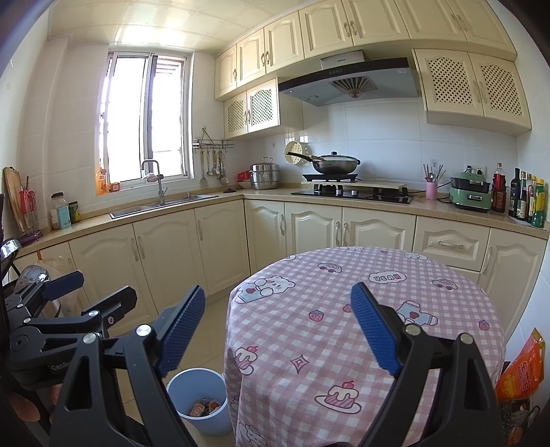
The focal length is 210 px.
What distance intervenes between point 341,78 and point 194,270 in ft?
5.188

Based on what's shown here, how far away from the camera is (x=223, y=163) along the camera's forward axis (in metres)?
2.067

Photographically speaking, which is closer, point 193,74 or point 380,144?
point 380,144

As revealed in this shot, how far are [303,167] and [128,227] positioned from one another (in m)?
1.495

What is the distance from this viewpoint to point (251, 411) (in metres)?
0.212

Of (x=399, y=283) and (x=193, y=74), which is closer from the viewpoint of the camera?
(x=399, y=283)

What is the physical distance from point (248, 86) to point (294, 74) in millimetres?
465

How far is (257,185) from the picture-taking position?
1.884 m

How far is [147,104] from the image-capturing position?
141.8 centimetres

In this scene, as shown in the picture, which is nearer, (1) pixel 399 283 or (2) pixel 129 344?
(2) pixel 129 344

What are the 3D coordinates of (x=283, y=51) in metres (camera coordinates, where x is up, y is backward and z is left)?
(1.367, -1.185, -0.047)

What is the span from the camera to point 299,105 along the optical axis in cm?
168.0

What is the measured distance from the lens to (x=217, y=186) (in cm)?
205.5

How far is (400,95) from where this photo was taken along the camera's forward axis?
1.110 meters

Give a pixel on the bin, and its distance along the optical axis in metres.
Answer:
(199, 399), 0.663 metres

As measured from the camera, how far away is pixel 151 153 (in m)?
1.573

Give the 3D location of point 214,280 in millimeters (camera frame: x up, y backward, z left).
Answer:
(-376, -1521, 475)

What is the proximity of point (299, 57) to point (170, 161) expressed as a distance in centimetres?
147.4
